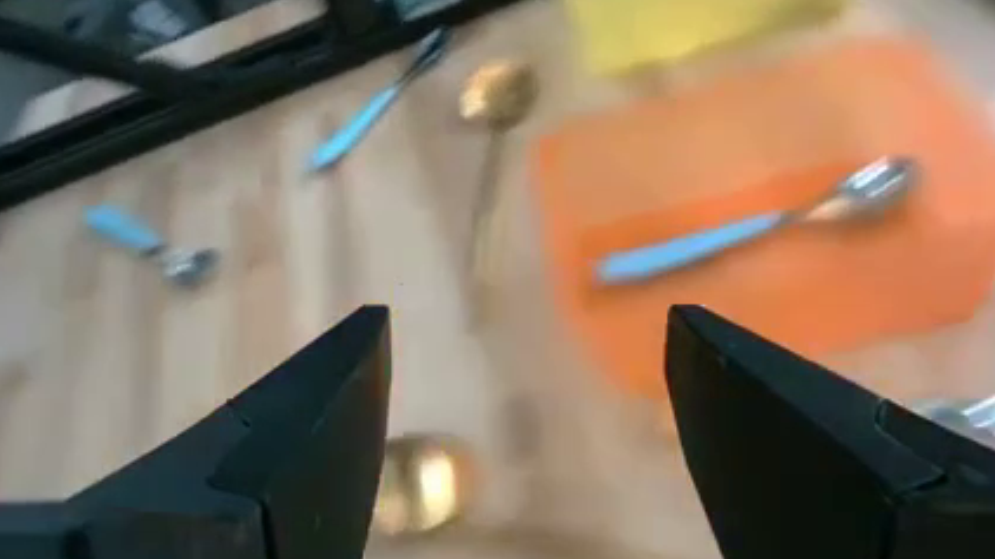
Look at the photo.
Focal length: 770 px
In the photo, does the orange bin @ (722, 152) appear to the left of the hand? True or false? false
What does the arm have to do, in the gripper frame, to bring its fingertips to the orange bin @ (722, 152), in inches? right by 4.8 inches / down by 2.3 inches / forward by 11.7 inches
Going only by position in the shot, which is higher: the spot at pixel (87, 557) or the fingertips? the fingertips
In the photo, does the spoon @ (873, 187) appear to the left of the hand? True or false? false
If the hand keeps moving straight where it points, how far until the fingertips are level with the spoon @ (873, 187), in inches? around 9.6 inches
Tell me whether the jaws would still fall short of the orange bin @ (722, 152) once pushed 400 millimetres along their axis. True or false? false
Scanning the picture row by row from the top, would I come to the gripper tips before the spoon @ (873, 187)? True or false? false
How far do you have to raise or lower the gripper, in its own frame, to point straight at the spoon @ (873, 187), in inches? down by 2.3 inches
